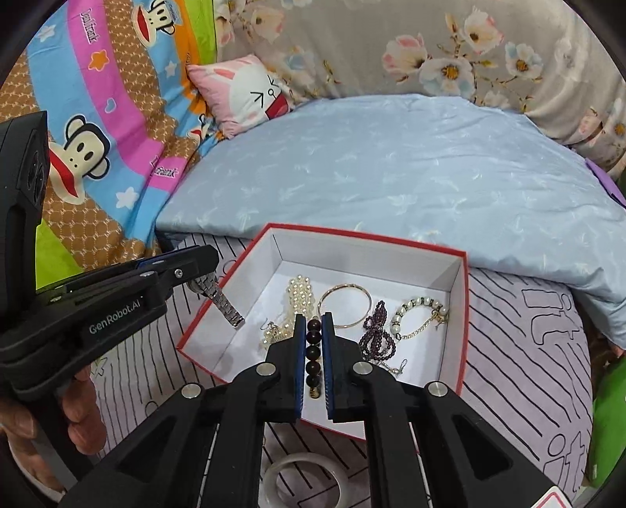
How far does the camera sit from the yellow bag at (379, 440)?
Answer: This photo doesn't show any yellow bag.
Along the viewing direction, how far away is the red box at (462, 312)?
Answer: Judging by eye, the red box at (462, 312) is 17.2 cm from the camera.
How much distance separates the camera from the spot at (345, 236)?
Answer: The spot at (345, 236) sits 25.7 cm from the camera.
